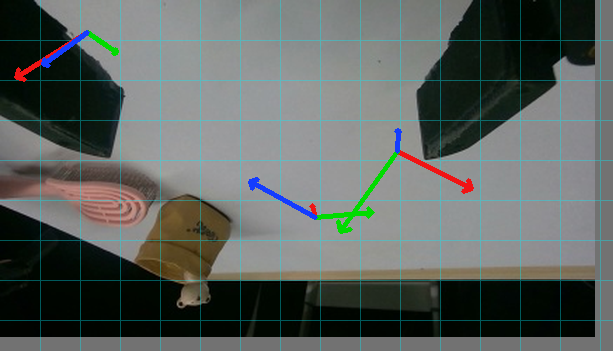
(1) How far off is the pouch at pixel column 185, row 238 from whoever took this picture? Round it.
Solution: 32 centimetres.
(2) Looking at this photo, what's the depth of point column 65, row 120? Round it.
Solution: 7 centimetres.
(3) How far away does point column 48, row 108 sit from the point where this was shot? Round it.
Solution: 7 centimetres.
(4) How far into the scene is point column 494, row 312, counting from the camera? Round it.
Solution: 114 centimetres.
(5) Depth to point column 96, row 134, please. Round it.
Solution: 8 centimetres.
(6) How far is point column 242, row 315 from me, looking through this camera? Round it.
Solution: 168 centimetres.
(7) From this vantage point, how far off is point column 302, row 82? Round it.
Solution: 18 centimetres.
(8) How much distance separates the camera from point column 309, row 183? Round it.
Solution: 27 centimetres.
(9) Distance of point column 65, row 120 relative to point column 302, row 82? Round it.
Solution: 13 centimetres.
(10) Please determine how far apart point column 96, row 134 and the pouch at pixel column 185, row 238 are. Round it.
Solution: 26 centimetres.
